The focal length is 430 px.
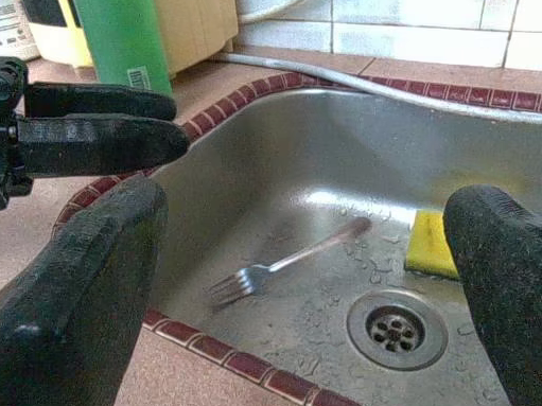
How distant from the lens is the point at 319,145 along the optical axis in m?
0.484

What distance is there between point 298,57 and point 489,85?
8.51 inches

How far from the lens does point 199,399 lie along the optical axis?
0.584 ft

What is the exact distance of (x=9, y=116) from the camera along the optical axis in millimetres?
181

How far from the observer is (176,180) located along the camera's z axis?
372 millimetres

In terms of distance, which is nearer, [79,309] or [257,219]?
[79,309]

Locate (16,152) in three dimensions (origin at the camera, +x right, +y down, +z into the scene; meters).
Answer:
(-0.109, -0.022, 0.182)

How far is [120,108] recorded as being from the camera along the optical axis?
230 millimetres

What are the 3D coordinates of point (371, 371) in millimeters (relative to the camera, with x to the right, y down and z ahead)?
(84, 139, 362)

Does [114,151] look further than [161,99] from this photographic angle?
No

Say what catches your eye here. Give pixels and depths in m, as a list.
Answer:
- metal fork (287,263): 0.463 m

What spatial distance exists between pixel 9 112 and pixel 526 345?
19.9cm

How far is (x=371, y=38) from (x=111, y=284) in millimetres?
485

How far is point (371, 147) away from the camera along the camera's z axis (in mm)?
460

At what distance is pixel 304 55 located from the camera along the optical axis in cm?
51.6

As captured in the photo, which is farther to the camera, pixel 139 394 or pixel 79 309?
pixel 139 394

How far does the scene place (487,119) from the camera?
1.225 ft

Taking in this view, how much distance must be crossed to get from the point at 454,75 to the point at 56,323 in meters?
0.457
